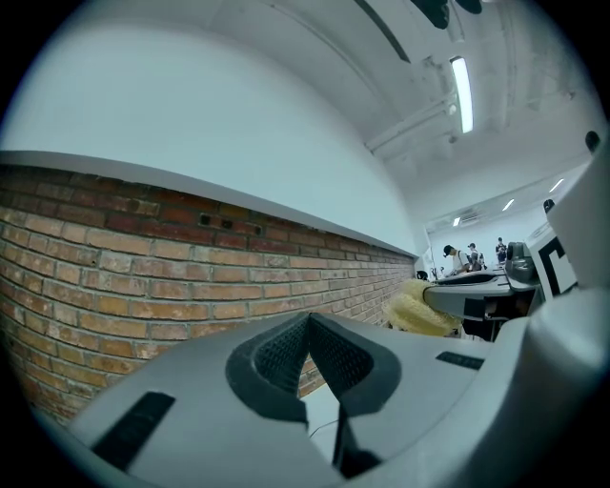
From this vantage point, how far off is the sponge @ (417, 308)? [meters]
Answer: Its depth is about 0.146 m.
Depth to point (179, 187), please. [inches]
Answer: Close to 12.5 in.
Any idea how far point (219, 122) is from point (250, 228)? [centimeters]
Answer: 40.6 cm or so.
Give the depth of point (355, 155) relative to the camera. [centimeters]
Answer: It's about 118.3 cm away.
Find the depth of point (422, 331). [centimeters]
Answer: About 14.1 cm from the camera.
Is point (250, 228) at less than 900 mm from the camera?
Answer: yes
